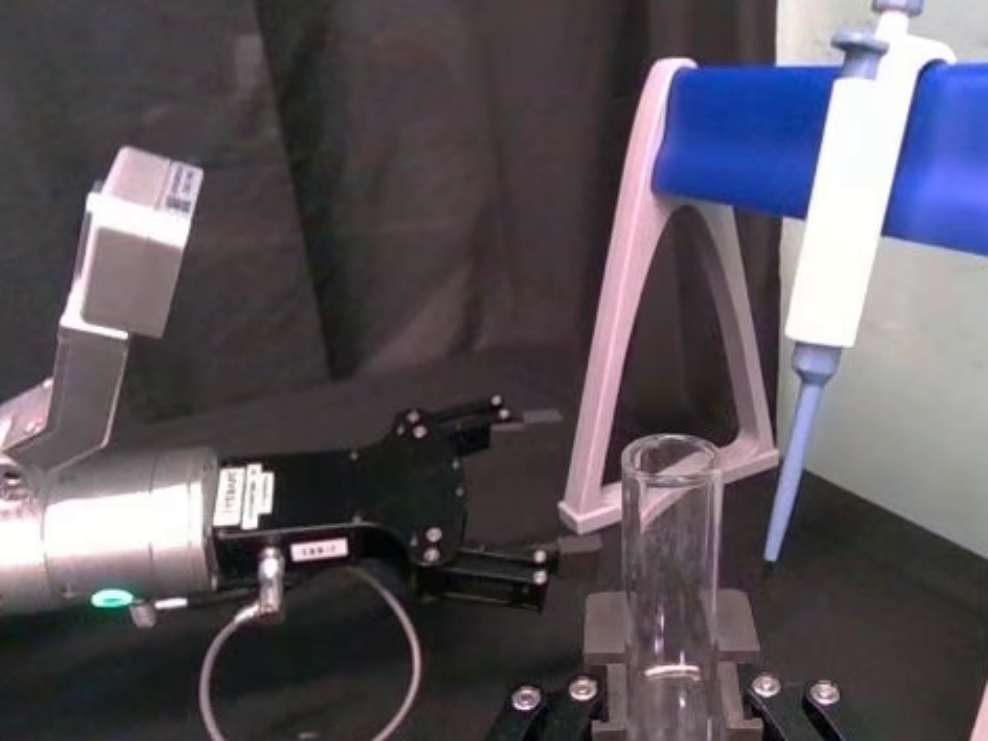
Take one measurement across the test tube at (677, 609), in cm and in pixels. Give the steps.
Real size ≈ 1.5 cm
Endpoints: (628, 611), (713, 609)
Size in the image = √((713 − 628)² + (611 − 609)²) = 85 px
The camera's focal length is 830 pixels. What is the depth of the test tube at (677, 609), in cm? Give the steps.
Depth = focal length × real size ÷ size in the image = 830 × 1.5 ÷ 85 = 14.6 cm
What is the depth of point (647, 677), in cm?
14.2
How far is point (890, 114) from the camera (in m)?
0.309
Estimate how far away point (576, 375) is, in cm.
76.9
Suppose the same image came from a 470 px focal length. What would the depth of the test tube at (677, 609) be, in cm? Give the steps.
Depth = focal length × real size ÷ size in the image = 470 × 1.5 ÷ 85 = 8.3 cm
